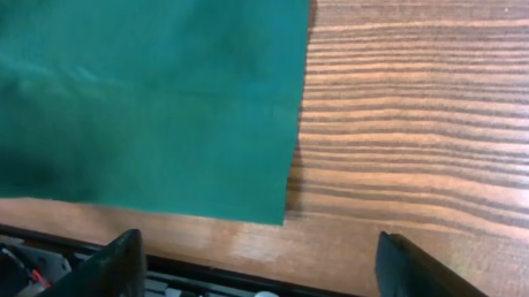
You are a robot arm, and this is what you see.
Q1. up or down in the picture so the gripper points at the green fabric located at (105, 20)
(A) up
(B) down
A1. (A) up

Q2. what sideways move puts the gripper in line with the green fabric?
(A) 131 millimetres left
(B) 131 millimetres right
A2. (A) 131 millimetres left

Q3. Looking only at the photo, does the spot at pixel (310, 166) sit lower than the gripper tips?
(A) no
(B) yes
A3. (A) no

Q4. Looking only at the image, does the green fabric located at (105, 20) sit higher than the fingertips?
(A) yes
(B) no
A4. (A) yes

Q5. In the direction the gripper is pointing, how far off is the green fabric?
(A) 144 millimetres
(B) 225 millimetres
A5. (B) 225 millimetres

